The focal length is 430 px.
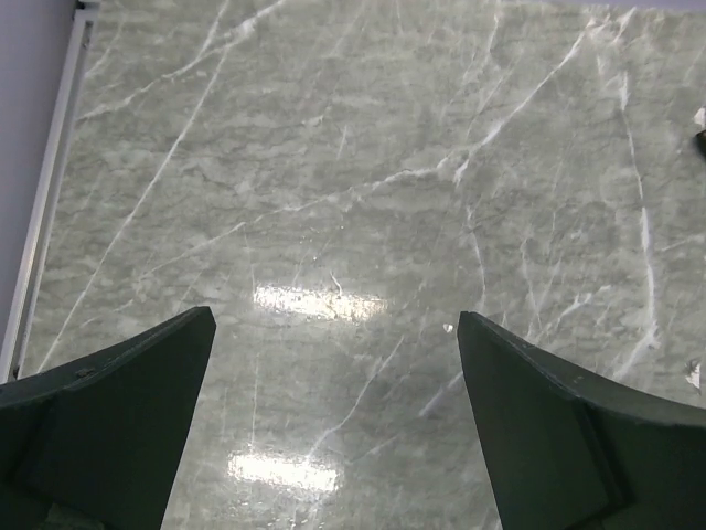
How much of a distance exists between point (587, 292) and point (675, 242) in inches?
3.02

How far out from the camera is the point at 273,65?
0.358 meters

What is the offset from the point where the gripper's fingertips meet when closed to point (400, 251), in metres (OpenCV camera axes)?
(0.044, -0.030, 0.181)

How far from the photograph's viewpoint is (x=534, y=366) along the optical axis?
0.095 m

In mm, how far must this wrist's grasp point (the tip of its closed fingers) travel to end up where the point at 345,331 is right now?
178

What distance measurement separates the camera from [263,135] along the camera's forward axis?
350 mm

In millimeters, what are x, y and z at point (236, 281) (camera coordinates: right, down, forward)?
(-89, 10, 335)

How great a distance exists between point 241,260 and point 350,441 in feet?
0.522

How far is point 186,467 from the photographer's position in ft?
1.044

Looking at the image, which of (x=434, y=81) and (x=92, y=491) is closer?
(x=92, y=491)

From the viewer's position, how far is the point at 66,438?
7.5cm

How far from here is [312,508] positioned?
12.17 inches

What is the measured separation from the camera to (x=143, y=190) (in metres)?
0.350

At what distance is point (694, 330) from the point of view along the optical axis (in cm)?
31.0

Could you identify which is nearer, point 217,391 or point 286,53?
point 217,391

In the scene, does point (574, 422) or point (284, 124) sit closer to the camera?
point (574, 422)

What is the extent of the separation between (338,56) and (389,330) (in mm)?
227

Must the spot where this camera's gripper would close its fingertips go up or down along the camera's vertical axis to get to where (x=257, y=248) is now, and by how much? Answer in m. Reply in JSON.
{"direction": "up", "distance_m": 0.032}

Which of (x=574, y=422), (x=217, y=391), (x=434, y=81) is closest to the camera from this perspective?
(x=574, y=422)

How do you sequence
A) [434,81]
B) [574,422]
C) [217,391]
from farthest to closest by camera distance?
[434,81], [217,391], [574,422]

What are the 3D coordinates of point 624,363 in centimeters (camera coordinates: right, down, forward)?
(19.8, 6.9, 30.9)

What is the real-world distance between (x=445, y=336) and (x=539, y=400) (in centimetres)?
23.7

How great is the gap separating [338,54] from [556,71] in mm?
177

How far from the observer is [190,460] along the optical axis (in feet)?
1.046

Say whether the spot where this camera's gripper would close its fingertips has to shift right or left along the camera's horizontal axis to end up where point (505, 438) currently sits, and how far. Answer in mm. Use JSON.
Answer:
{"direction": "right", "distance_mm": 44}

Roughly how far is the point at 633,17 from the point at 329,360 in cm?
36.6

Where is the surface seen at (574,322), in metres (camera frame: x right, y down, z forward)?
(0.164, 0.041, 0.316)
